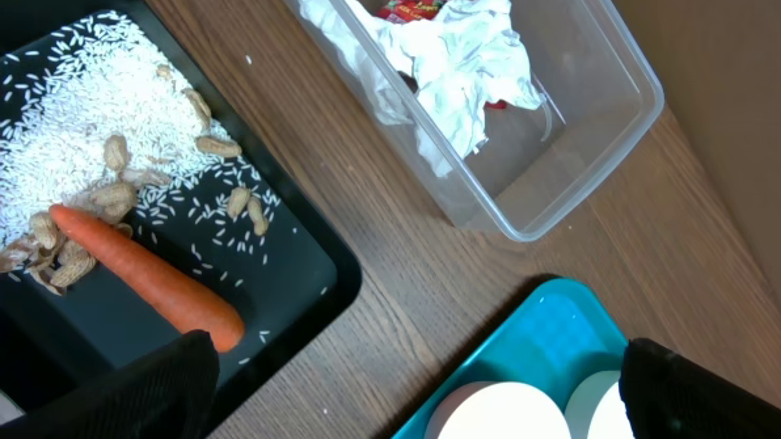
Along the approach axis only, how far from the fingertips to the carrot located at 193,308? (Unit: mm) Just the number.
138

tcp to the black tray located at 74,336 along the approach axis, how far
(Unit: mm) Just the number.
129

Distance the end effector must still advance to come level with the teal serving tray located at 557,342? (Unit: mm) Just the number.
227

Q: lateral offset of the teal serving tray located at 557,342 from the end effector's fingertips. (Unit: mm)
right: 127

The black tray located at 74,336, relative to the gripper: left side or right side?
left

Lateral offset, tool tip to the carrot? (Unit: mm)
left: 142

